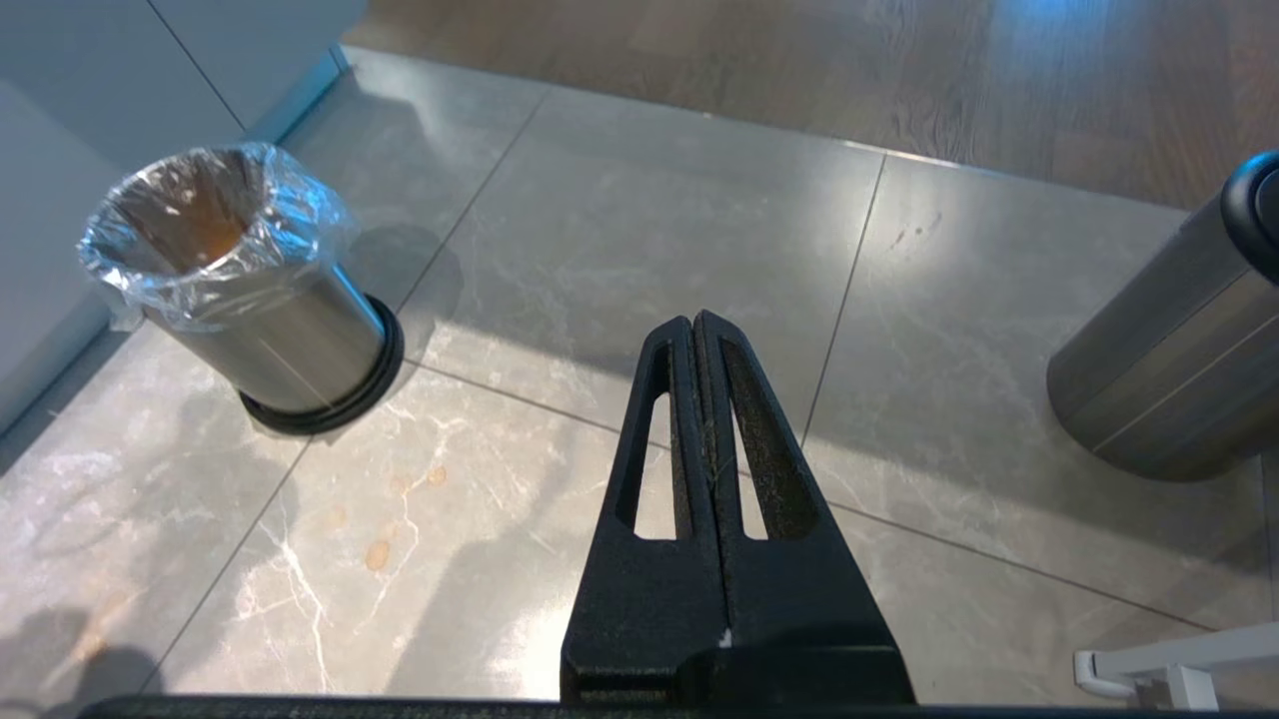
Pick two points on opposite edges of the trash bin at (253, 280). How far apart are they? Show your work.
True size: about 22.6 cm
Edges: (202, 358), (318, 182)
Apparent size = sqrt((318 - 202)^2 + (358 - 182)^2) = 211 px
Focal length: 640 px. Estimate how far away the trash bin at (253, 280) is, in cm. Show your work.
Depth = focal length * true size / apparent size = 640 * 22.6 / 211 = 68.5 cm
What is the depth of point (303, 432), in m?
0.820
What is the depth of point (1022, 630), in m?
0.650
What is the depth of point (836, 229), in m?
0.930
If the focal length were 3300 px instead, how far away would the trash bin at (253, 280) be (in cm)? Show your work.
Depth = focal length * true size / apparent size = 3300 * 22.6 / 211 = 353.5 cm
